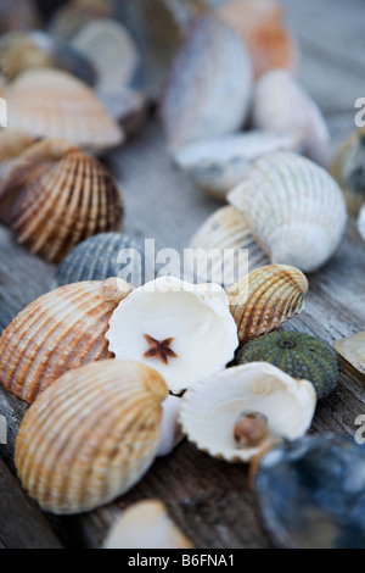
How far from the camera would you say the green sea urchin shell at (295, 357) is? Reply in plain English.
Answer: Seen from the camera, the green sea urchin shell at (295, 357) lies at a depth of 24.2 centimetres.
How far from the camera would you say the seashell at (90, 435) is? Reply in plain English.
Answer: Seen from the camera, the seashell at (90, 435) lies at a depth of 21.7 centimetres.
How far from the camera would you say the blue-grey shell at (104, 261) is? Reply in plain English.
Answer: Seen from the camera, the blue-grey shell at (104, 261) lies at a depth of 28.9 centimetres.
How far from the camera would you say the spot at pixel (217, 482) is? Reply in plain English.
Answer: Seen from the camera, the spot at pixel (217, 482) lies at a depth of 22.6 centimetres.
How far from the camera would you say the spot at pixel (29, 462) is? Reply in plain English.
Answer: Seen from the camera, the spot at pixel (29, 462) lies at a depth of 22.3 centimetres.
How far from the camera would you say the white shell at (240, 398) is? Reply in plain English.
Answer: Seen from the camera, the white shell at (240, 398) lies at a depth of 23.4 centimetres.
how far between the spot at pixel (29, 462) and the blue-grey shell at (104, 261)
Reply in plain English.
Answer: The estimated distance from the blue-grey shell at (104, 261) to the spot at pixel (29, 462) is 8.2 centimetres.
